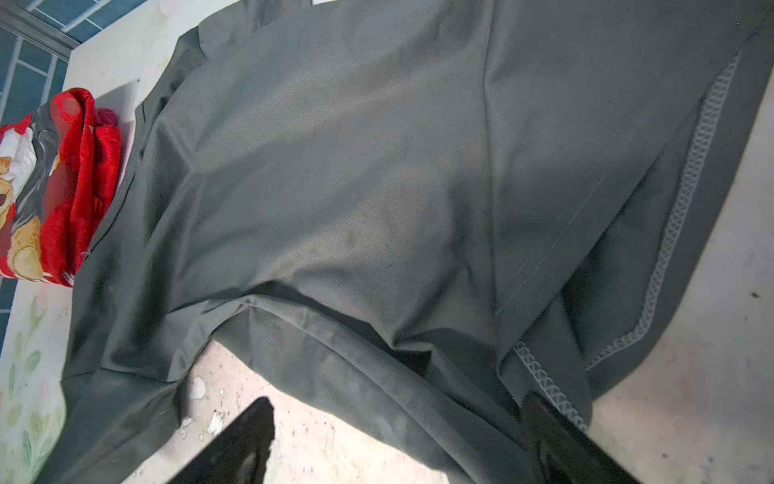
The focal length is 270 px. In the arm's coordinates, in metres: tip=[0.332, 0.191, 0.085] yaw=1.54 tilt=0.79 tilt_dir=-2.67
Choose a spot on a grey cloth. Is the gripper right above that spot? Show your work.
Grey cloth: at (409, 182)
Spot straight below the gripper: (436, 371)
Error right in the image ≈ -0.015 m
Error up in the image ≈ 0.108 m
Image right, in the arm's axes = (cos(yaw), sin(yaw)) = (cos(1.54), sin(1.54)) = (0.031, 1.000)
Image up, in the arm's axes = (-sin(yaw), cos(yaw)) = (-1.000, 0.031)
Move = error right · image right + error up · image up = -0.015 · (0.031, 1.000) + 0.108 · (-1.000, 0.031) = (-0.108, -0.012) m
New position = tip + move = (0.332, 0.191) + (-0.108, -0.012) = (0.224, 0.179) m
Length of the move = √((-0.108)² + (-0.012)²) = 0.109 m
Lined up (within 0.02 m)? 0.109 ≥ 0.02, so no
